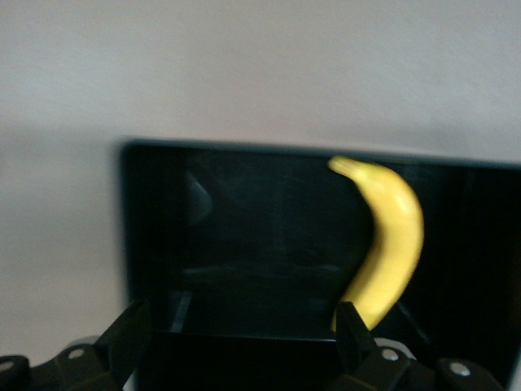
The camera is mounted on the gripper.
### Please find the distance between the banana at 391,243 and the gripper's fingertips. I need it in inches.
7.2 in, roughly.

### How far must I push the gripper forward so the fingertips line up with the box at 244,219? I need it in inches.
Around 6.4 in to go.

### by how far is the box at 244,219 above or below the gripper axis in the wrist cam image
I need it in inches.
Should be 1.1 in up.

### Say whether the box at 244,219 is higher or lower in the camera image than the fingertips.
The box at 244,219 is higher in the camera image.

